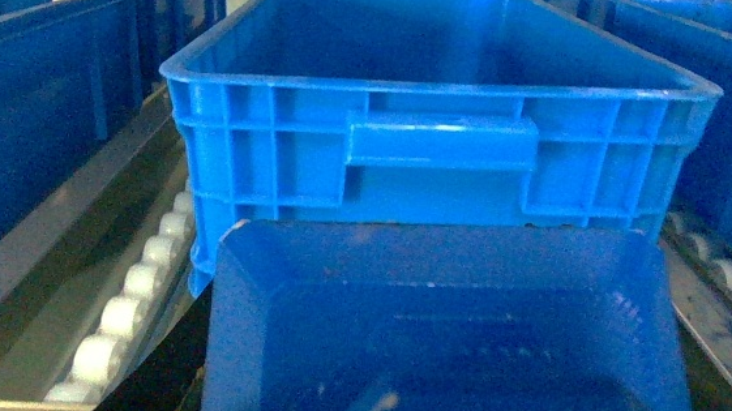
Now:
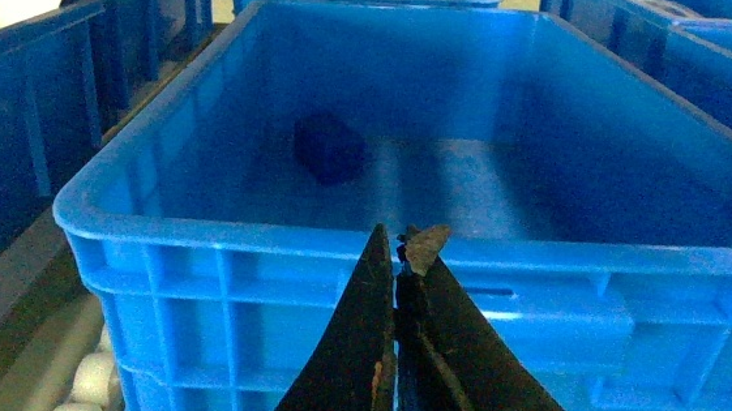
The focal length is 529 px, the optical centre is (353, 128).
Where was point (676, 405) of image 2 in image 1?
[580, 211]
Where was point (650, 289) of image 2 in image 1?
[552, 117]
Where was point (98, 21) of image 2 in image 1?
[141, 1]
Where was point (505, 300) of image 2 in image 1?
[455, 121]
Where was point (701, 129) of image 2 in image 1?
[616, 49]
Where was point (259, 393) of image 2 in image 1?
[293, 208]
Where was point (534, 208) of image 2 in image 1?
hidden
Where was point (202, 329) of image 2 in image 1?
[255, 158]
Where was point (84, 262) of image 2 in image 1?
[179, 107]
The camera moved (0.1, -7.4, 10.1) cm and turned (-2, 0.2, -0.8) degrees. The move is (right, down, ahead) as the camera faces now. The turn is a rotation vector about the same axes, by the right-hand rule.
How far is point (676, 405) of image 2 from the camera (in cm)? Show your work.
Same point in image 1: (580, 211)
Lens distortion: small
With the camera's turn undone = (580, 211) rotated by (2, -0.2, 0.8) degrees = (576, 195)
Parallax in y = 195 - 405 = -210 px
Pixels from centre = 195 - 128 = 67 px
Depth = (focal length × move down - pixels from centre × move ahead) / parallax = (529 × (-7.4) - 67 × 10.1) / (-210) = (-3914.6 - 676.7) / (-210) = -4591.3 / (-210) = 21.9 cm
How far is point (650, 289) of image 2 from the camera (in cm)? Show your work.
Same point in image 1: (552, 117)
Lens distortion: small
With the camera's turn undone = (552, 117) rotated by (2, -0.2, 0.8) degrees = (550, 101)
Parallax in y = 101 - 289 = -188 px
Pixels from centre = 101 - 128 = -27 px
Depth = (focal length × move down - pixels from centre × move ahead) / parallax = (529 × (-7.4) - (-27) × 10.1) / (-188) = (-3914.6 - (-272.7)) / (-188) = -3641.9 / (-188) = 19.4 cm
